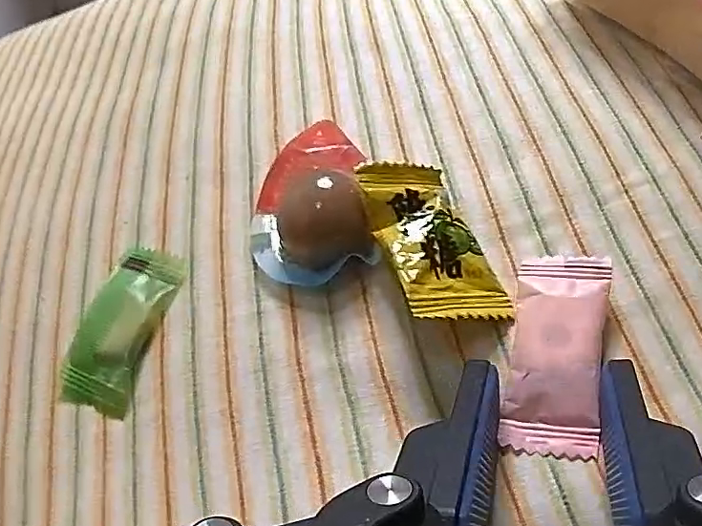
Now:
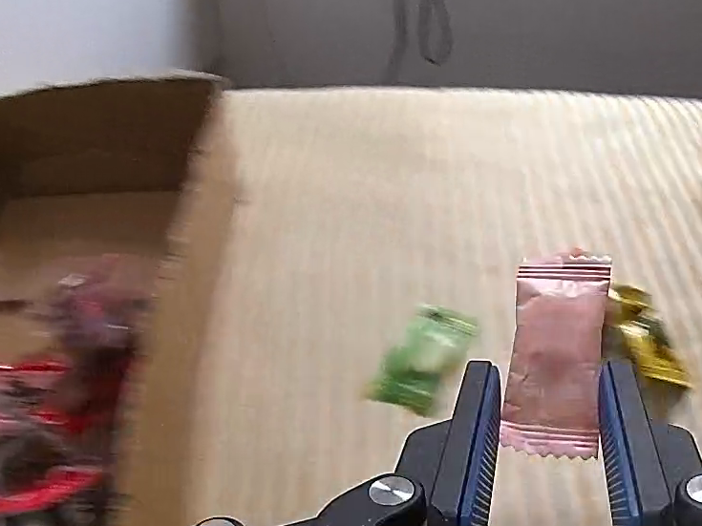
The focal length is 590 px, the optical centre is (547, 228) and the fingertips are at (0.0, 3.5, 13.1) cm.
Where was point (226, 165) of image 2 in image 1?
out of view
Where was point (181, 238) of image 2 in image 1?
out of view
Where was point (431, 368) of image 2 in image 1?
[120, 344]
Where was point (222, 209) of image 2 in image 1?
out of view
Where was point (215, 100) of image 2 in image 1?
out of view
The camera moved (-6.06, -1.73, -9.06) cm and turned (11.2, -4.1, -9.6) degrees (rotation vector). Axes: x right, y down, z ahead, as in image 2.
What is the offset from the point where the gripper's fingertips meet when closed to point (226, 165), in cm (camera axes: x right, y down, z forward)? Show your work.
In image 1: out of view, so can't triangulate
Depth: about 22.5 cm
Right of the camera: about -13.7 cm
Down from the camera: about -2.7 cm
Offset = (right, down, depth) - fingertips = (-13.7, -2.7, 22.5) - (0.0, 3.5, 13.1) = (-13.7, -6.2, 9.4) cm
Between the fingers? no
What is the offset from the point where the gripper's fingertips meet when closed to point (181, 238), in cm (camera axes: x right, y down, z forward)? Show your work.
In image 1: out of view, so can't triangulate
Depth: about 15.8 cm
Right of the camera: about -11.4 cm
Down from the camera: about 0.3 cm
Offset = (right, down, depth) - fingertips = (-11.4, 0.3, 15.8) - (0.0, 3.5, 13.1) = (-11.4, -3.2, 2.7) cm
Between the fingers? no
